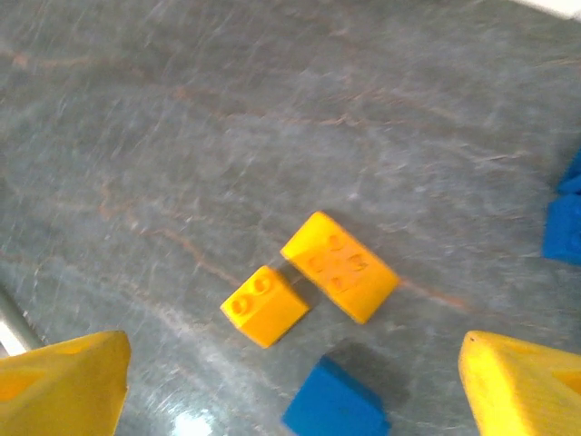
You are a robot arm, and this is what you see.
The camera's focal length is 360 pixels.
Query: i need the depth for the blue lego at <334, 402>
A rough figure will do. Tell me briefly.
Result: Around 167 millimeters.
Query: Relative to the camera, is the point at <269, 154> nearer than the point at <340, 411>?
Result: No
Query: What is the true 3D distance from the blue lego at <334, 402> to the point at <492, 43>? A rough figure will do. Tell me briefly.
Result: Somewhere around 234 millimeters.
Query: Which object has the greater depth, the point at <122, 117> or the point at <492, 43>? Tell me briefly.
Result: Looks like the point at <122, 117>.
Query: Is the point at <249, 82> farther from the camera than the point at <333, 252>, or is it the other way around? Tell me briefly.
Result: The point at <249, 82>.
